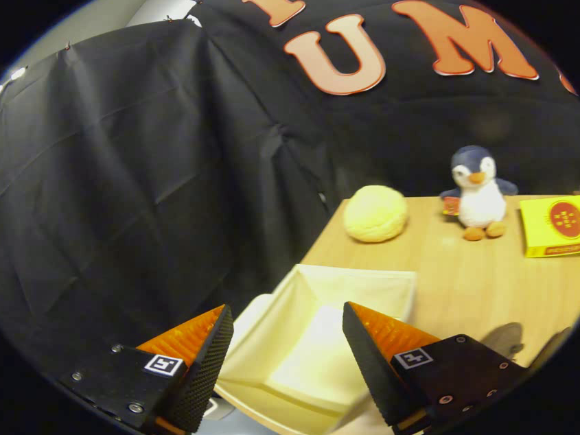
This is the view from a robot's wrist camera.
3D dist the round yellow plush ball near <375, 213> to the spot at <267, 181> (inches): 19.4
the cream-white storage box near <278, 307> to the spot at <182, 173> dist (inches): 23.7
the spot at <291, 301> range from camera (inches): 13.7
